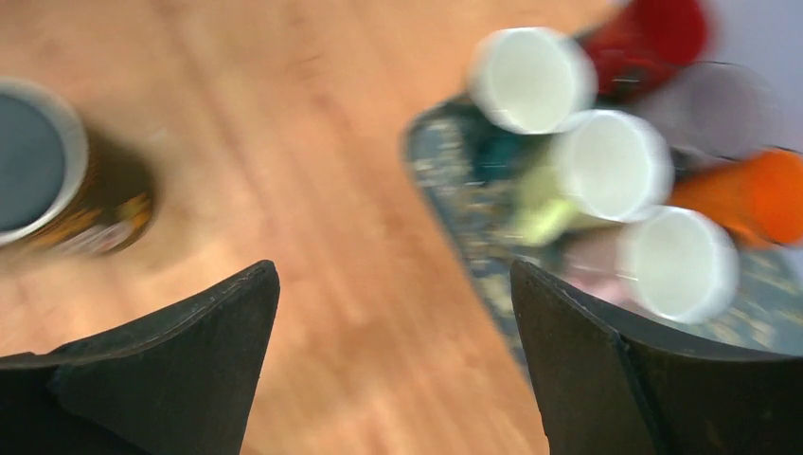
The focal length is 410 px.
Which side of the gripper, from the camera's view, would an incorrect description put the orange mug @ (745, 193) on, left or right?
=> left
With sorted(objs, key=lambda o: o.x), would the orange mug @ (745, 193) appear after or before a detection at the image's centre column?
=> after
